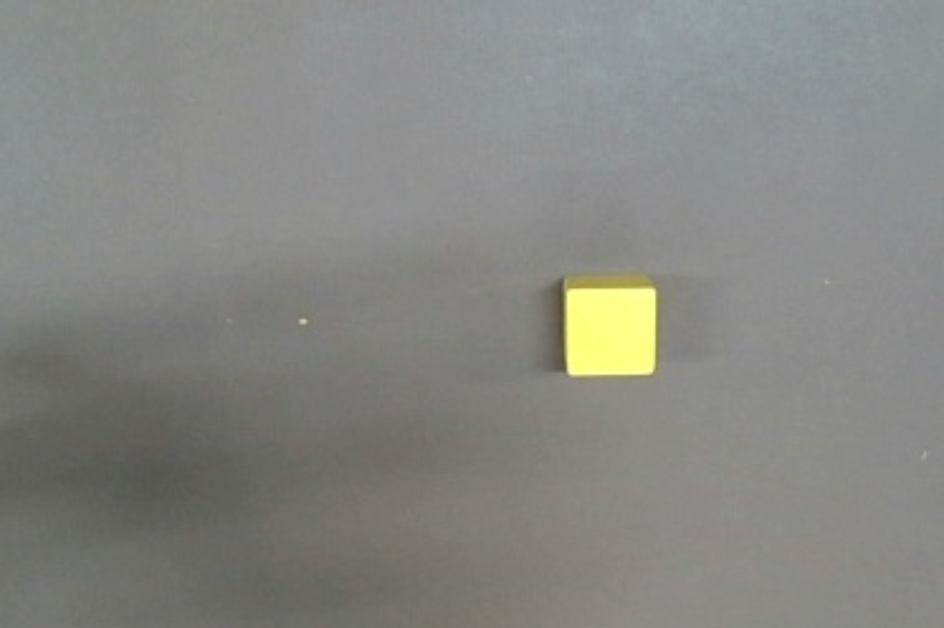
How wide is the block where the fingers would close on it? Report lengths in cm.

5.3

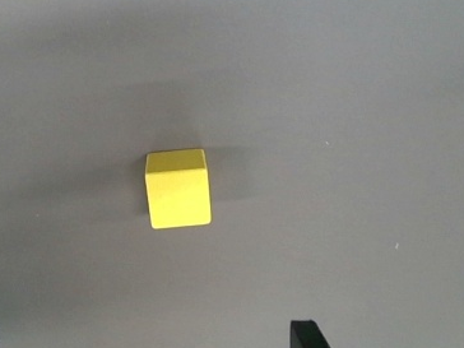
How wide is the small yellow cube where the fingers would close on it? Report lengths in cm.

5.1

